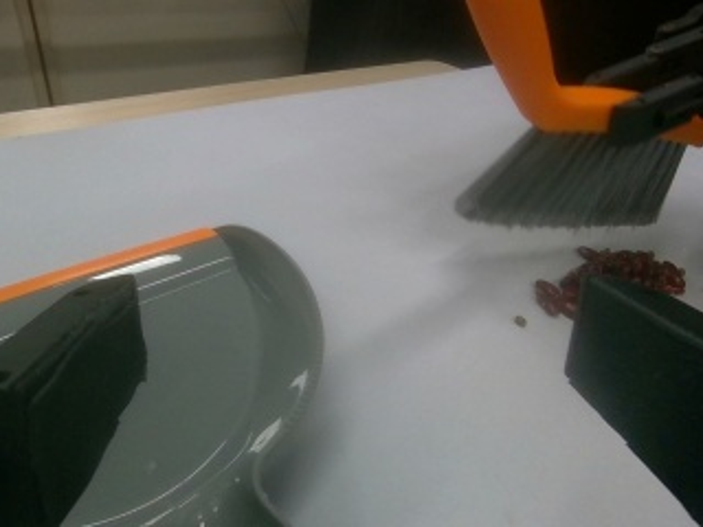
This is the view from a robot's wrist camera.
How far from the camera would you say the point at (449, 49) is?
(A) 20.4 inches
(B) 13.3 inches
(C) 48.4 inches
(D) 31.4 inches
(C)

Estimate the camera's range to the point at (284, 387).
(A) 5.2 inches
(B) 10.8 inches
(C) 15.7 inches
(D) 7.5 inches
(D)

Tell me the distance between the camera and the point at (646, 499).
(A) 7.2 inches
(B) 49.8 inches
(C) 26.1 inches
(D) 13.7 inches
(A)

